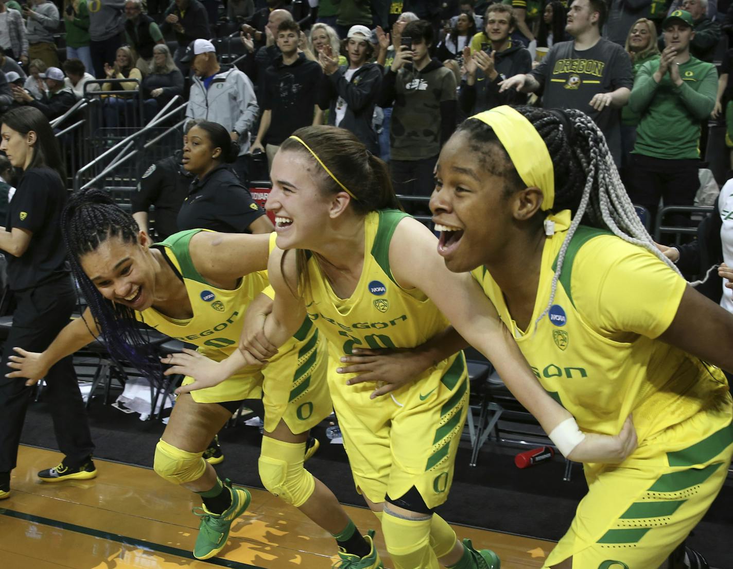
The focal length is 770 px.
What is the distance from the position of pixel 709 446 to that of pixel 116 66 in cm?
954

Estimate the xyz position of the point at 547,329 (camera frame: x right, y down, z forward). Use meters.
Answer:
(0.47, 0.12, 2.02)

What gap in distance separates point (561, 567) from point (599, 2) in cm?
429

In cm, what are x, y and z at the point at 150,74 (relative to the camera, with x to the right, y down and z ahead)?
(-259, -251, 920)

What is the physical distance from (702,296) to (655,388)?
1.08ft

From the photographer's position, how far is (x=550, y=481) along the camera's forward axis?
14.4ft

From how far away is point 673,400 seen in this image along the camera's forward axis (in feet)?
6.89

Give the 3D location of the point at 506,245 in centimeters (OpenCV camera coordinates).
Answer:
(37, -10, 204)

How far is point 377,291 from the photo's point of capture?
2.51 metres

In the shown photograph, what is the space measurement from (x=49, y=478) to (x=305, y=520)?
5.51 ft

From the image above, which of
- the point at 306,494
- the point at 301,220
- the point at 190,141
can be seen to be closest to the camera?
the point at 301,220

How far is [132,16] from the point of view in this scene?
9.99 metres

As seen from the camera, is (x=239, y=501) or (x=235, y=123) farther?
(x=235, y=123)

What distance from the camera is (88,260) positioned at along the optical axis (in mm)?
2932

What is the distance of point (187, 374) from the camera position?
2832 millimetres

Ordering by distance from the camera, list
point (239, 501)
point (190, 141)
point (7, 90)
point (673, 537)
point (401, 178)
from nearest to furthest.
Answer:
point (673, 537)
point (239, 501)
point (190, 141)
point (401, 178)
point (7, 90)

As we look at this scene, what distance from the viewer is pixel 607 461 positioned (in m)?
2.00

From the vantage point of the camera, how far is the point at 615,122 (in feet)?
17.4

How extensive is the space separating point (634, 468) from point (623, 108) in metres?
4.58

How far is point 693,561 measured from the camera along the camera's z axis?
2980 mm

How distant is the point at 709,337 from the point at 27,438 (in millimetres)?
4813

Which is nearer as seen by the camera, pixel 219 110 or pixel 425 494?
pixel 425 494

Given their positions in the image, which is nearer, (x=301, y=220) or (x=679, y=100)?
(x=301, y=220)
